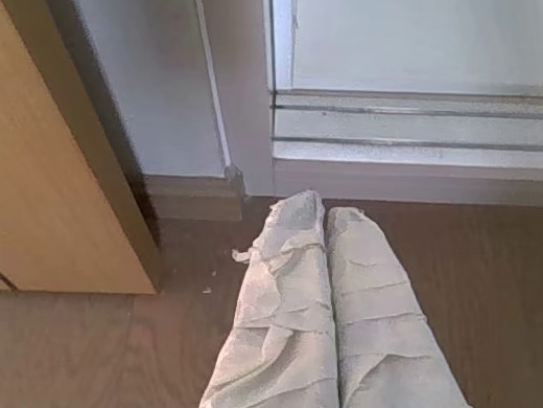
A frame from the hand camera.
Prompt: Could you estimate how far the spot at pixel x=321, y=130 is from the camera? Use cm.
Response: 75.9 cm or so.

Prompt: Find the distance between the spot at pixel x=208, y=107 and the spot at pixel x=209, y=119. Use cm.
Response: 1.9 cm or so.

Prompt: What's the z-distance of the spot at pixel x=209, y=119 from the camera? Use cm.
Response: Roughly 63.4 cm.

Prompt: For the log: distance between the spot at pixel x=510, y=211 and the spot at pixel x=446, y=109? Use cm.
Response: Around 14.0 cm.

